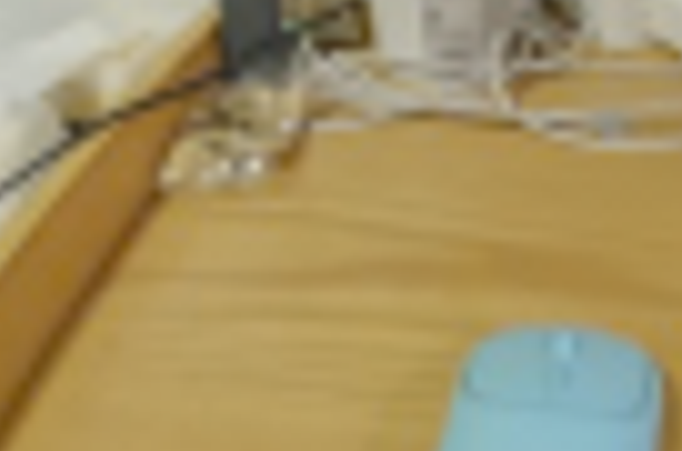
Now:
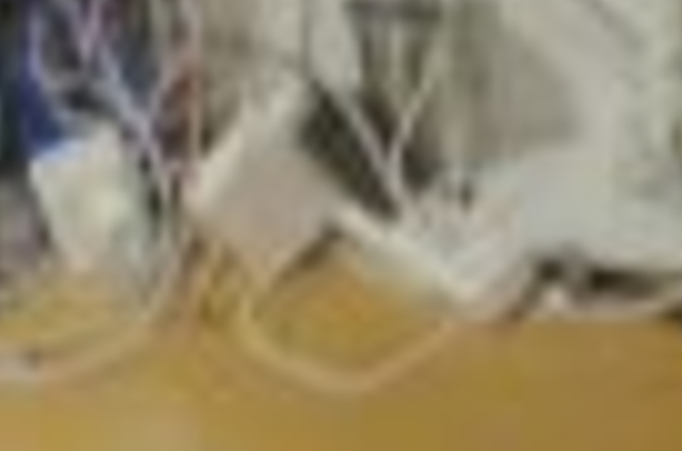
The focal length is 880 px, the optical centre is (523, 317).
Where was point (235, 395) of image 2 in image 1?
out of view
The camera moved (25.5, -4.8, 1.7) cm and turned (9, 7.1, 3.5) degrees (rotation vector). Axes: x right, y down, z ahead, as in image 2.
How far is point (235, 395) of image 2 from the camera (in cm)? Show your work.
Same point in image 1: out of view, so can't triangulate
Estimated depth ≈ 39.9 cm
